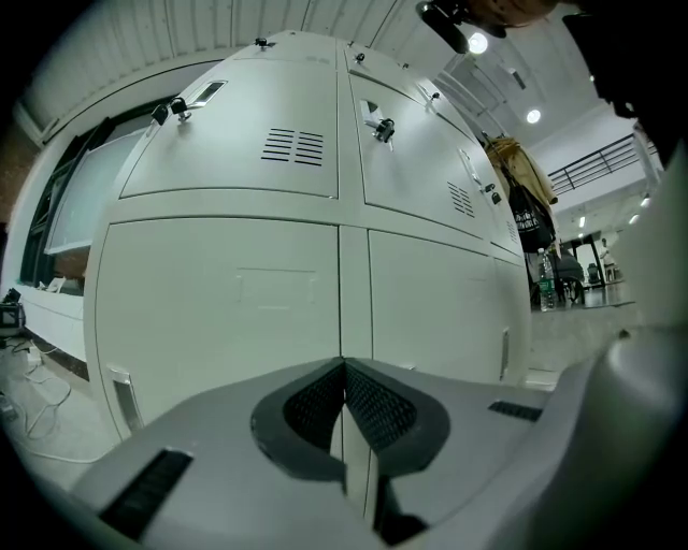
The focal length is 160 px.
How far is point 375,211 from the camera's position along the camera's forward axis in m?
0.169

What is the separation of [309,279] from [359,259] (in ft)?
0.169

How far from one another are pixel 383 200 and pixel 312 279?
125 millimetres

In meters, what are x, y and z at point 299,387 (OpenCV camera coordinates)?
(-0.021, 0.053, 0.068)

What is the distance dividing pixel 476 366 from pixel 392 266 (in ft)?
0.726

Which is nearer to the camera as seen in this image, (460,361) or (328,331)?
(328,331)

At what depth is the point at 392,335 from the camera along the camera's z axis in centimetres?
15.0

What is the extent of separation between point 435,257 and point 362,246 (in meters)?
0.104

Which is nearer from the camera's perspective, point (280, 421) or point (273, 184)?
point (280, 421)

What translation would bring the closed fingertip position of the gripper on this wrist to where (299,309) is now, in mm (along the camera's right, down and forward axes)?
(-43, -26, 17)

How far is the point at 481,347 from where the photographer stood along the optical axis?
0.200 m

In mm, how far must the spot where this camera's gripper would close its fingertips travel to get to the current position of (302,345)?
42

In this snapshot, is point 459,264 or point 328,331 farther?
point 459,264

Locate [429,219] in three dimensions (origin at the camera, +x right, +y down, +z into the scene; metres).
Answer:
(0.118, -0.078, 0.199)

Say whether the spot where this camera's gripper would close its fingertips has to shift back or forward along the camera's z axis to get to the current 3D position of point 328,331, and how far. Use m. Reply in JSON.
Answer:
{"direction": "forward", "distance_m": 0.021}

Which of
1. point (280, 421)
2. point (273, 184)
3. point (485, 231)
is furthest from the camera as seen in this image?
point (485, 231)

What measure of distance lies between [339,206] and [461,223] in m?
0.215

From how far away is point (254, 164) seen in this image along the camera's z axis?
13.3cm

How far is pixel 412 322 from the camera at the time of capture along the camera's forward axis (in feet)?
0.525

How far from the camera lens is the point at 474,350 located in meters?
0.193

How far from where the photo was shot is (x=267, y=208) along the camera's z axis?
131 mm

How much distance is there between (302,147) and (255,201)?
9.0 cm

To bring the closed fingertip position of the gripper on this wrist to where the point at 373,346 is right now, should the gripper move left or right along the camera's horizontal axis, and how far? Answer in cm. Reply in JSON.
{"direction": "right", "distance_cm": 2.0}

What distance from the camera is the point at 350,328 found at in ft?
0.453

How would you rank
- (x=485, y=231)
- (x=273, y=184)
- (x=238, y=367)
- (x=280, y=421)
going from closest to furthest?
(x=280, y=421)
(x=238, y=367)
(x=273, y=184)
(x=485, y=231)

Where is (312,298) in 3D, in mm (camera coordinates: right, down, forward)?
(-25, 18, 132)

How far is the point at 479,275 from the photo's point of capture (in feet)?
0.730
